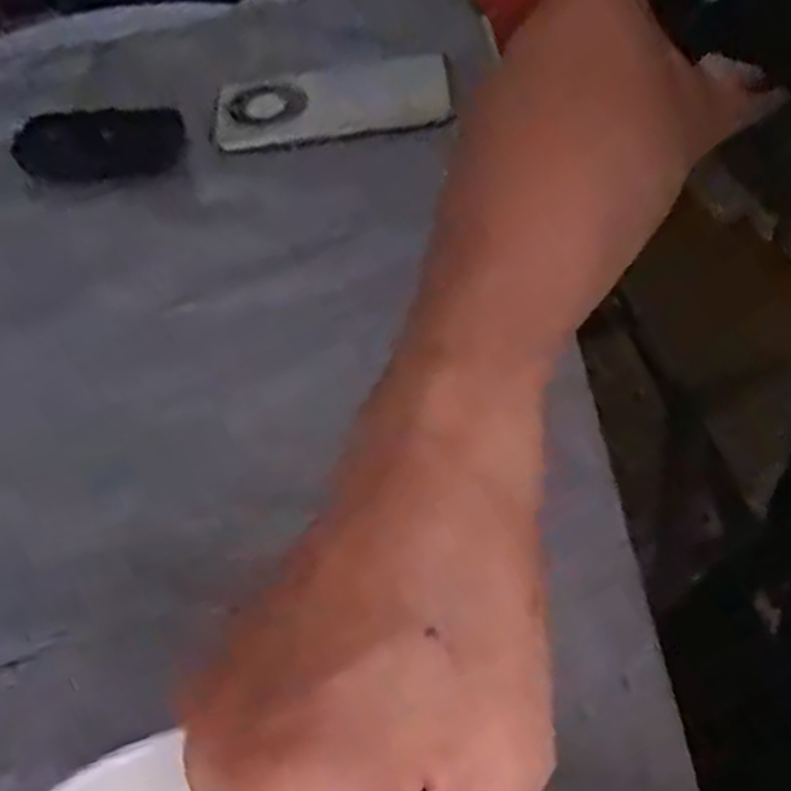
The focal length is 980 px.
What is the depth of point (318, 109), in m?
0.673
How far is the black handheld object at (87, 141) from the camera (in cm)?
65.0
